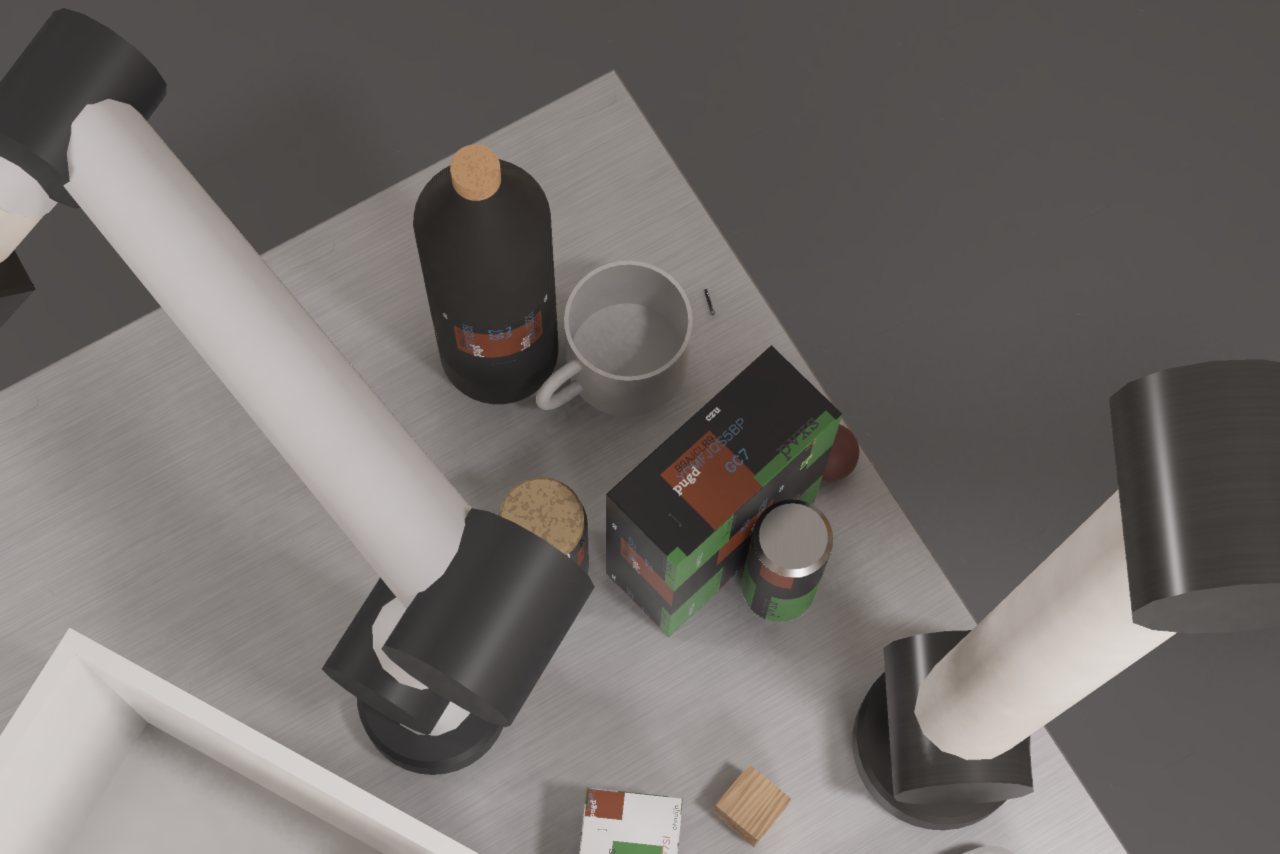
**The bottle seen at 489,275 and point 1079,762: how much farther off is the second one in m?**
0.97 m

**Point 380,667 and the mug seen at 623,341: how much farther off is the second one in m?**
0.31 m

**Point 1213,533 and point 768,803: how much farther off is the second one in m?**
0.56 m

**What's the camera depth reading for the cube seen at 751,805 in m?**
1.47 m

**Find the distance between the box seen at 716,488 and the camera. In m, please.**
1.37 m

